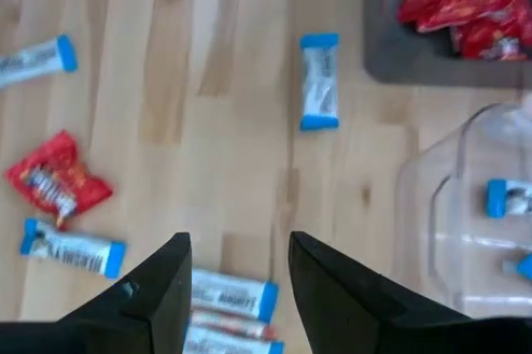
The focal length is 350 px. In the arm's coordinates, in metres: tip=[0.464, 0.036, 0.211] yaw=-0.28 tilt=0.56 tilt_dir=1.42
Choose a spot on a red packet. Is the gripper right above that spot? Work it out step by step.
Red packet: pixel (51, 178)
Where the gripper would land: (247, 258)
Offset right in the picture ~ -0.175 m
Offset up in the picture ~ 0.070 m
Picture right, in the arm's axes = (cos(yaw), sin(yaw)) = (cos(-0.28), sin(-0.28)) = (0.961, -0.276)
Picture up, in the arm's axes = (-sin(yaw), cos(yaw)) = (0.276, 0.961)
Move = offset right * picture right + offset up * picture up = -0.175 * (0.961, -0.276) + 0.070 * (0.276, 0.961) = (-0.149, 0.116) m
New position = tip + move = (0.464, 0.036) + (-0.149, 0.116) = (0.315, 0.152) m
Length of the move = sqrt((-0.149)**2 + 0.116**2) = 0.189 m
Lined up (within 0.02 m)? 0.189 >= 0.02, so no
